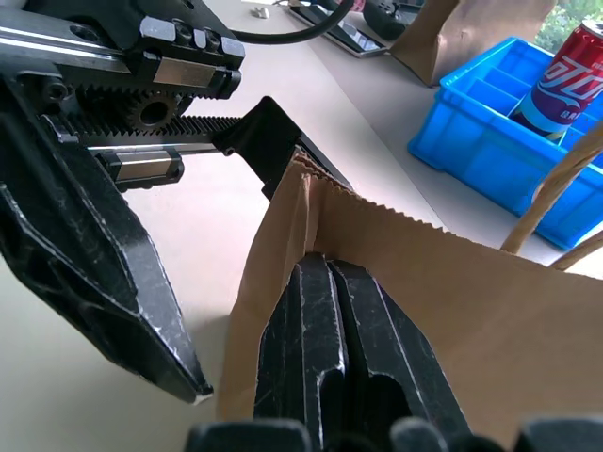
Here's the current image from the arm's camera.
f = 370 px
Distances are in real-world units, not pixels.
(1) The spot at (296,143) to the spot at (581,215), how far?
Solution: 12.7 inches
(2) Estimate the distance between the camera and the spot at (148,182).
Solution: 5.0 inches
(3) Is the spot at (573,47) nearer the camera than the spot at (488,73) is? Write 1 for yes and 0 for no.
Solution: 1
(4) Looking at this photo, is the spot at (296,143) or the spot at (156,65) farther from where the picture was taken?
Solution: the spot at (296,143)
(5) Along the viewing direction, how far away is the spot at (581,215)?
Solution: 13.1 inches
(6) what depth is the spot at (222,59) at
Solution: 4.6 inches
